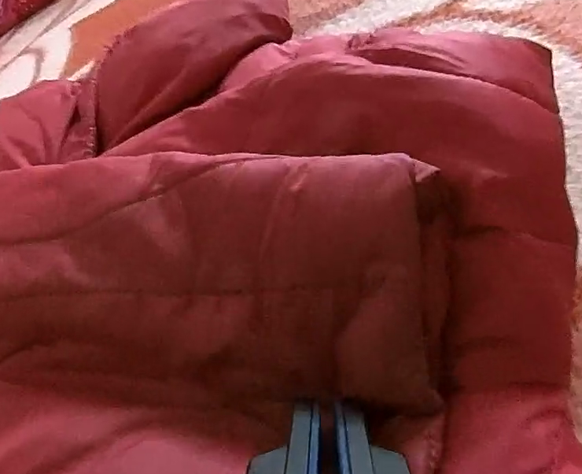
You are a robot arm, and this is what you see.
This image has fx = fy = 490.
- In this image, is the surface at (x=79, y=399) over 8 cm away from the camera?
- Yes.
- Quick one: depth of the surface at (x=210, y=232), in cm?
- 12.3 cm from the camera.
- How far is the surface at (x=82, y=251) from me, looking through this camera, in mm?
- Somewhere near 130 mm.
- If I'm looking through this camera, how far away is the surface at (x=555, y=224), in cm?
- The surface at (x=555, y=224) sits about 12.2 cm away.
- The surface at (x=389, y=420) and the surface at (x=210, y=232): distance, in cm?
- Around 6.5 cm, point to point.
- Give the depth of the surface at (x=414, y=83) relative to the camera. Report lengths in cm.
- Roughly 14.1 cm from the viewpoint.
